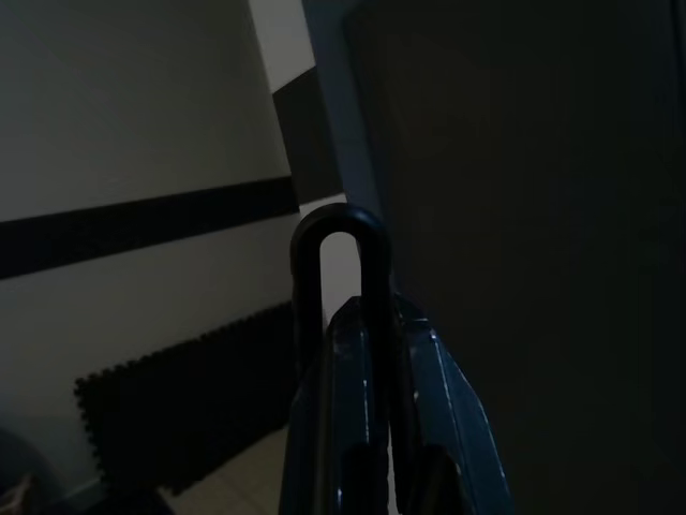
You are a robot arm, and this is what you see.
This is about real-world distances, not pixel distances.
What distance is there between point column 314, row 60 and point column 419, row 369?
0.798 metres
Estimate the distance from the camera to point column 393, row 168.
0.795 metres
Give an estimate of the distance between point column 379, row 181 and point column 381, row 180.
0.003 metres
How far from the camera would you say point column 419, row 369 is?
0.074 metres
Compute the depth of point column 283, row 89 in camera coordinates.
0.869 metres
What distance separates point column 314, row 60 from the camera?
0.777 metres
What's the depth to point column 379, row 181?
0.821 metres
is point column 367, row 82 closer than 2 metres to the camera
Yes
